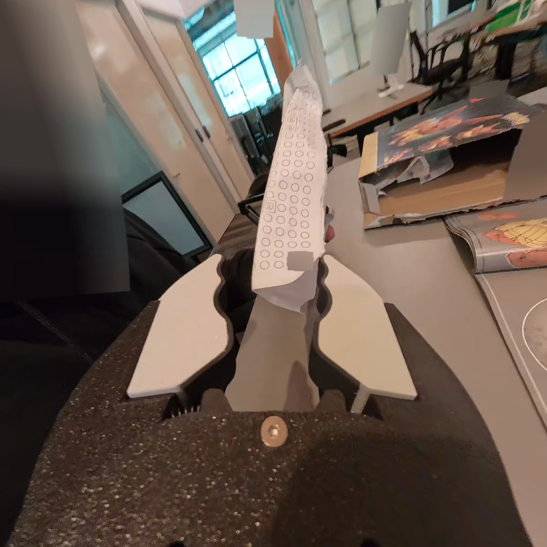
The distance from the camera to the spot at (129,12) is 7.5 feet.
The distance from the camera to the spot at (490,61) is 11.9 feet.
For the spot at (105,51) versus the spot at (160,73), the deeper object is the spot at (160,73).
